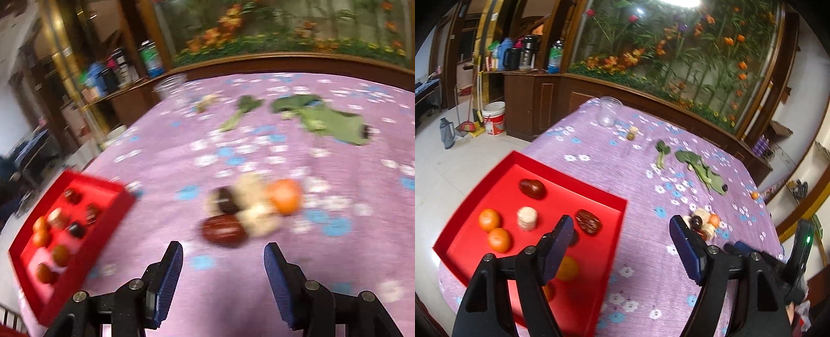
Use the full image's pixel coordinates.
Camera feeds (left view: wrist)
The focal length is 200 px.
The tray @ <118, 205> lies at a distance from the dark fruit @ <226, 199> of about 151 millimetres.
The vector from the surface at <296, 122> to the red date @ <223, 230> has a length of 245 millimetres.
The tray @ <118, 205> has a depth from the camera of 246 millimetres.
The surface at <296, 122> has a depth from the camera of 317 millimetres.
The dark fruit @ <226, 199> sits 185 millimetres from the camera.
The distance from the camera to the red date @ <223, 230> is 170 millimetres.
